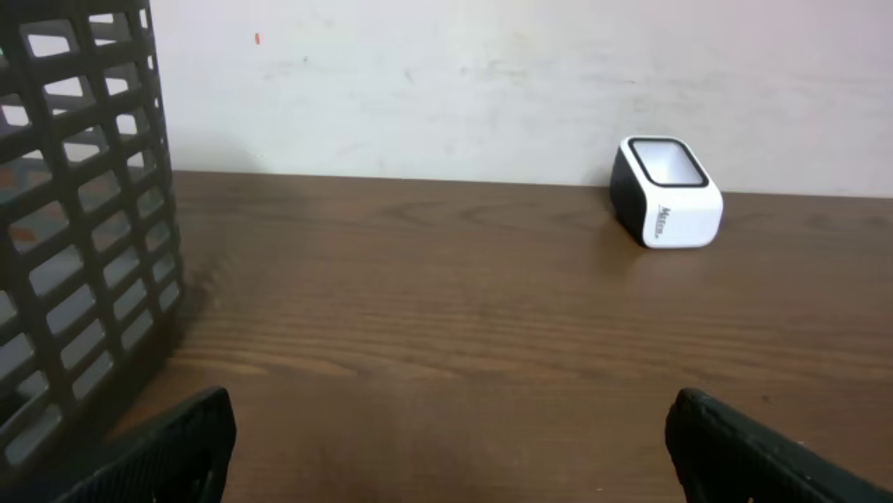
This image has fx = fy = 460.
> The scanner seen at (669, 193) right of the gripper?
yes
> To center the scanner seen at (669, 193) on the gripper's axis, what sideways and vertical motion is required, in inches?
Move 8.9 inches right and 3.1 inches down.
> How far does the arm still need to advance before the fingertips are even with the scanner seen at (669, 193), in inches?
Looks like 14.7 inches.
